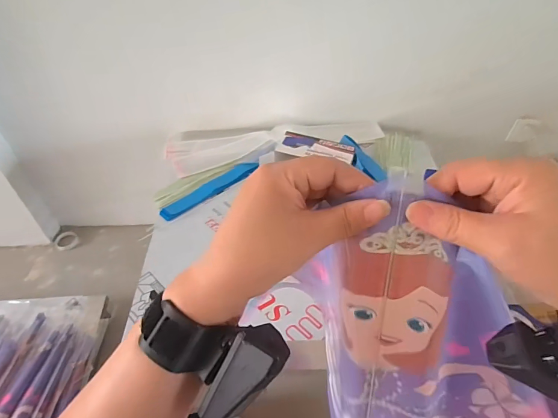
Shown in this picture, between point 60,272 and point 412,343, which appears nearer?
point 412,343

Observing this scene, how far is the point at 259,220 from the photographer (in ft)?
0.725

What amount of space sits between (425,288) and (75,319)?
41.65 inches

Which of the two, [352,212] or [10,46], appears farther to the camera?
[10,46]

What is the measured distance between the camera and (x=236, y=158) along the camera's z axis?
41.73 inches

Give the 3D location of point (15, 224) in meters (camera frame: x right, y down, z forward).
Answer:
(-1.055, 0.063, 1.430)

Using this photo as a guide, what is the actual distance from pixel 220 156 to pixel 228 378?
89.5cm

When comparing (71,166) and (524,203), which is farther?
(71,166)

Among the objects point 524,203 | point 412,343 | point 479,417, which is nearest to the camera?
point 524,203

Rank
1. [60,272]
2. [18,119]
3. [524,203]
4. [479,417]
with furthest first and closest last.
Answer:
1. [60,272]
2. [18,119]
3. [479,417]
4. [524,203]

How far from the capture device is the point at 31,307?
1066 mm

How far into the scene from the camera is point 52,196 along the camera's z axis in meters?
1.351

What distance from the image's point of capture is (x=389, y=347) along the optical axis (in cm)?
31.6

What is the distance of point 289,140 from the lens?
1.031m

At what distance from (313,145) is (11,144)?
98.9 centimetres

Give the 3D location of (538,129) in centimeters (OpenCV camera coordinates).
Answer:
(83.6, -25.6, 119.7)

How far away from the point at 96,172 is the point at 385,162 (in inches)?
42.82

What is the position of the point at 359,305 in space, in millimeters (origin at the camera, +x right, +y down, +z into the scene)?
(65, 79, 294)

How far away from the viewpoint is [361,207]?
23.1cm

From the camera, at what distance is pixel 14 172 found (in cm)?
122.3

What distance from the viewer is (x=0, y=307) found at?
107.3 centimetres

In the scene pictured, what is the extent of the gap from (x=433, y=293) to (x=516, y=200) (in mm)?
93

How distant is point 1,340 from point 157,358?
3.475ft
